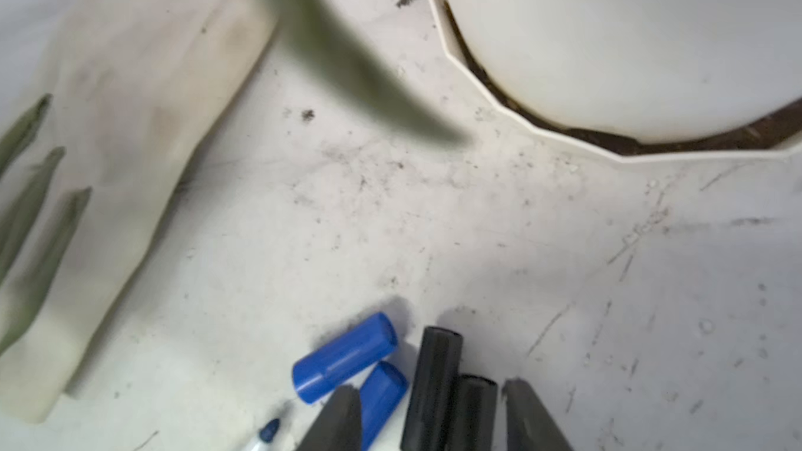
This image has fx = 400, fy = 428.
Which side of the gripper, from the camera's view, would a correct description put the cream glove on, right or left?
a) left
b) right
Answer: a
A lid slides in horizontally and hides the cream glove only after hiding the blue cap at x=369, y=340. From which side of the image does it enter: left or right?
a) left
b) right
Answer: b
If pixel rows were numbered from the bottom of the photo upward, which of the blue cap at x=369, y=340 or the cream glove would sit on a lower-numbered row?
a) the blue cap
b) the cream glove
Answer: a
